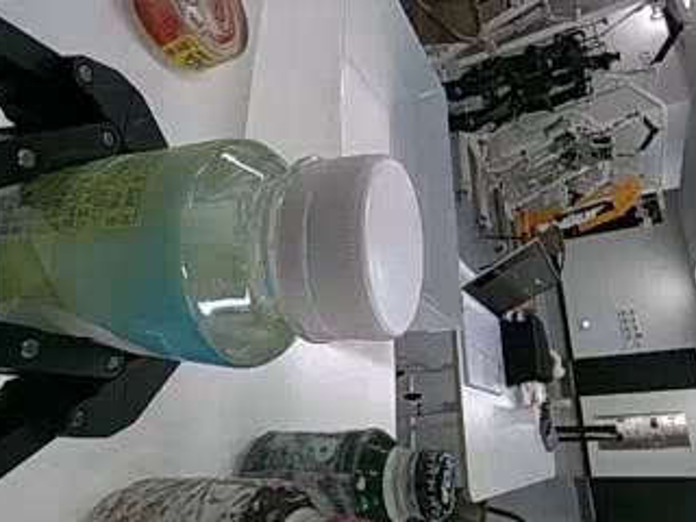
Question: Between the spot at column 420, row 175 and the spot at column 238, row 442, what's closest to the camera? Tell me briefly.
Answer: The spot at column 238, row 442 sits closer.

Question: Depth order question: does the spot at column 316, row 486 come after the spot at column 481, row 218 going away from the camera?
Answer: No

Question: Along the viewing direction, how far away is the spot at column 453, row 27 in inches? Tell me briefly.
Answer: Roughly 78 inches from the viewpoint.

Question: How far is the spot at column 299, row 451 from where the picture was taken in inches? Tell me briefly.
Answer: Roughly 12 inches.

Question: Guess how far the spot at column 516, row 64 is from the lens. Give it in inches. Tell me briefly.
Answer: The depth is 117 inches.

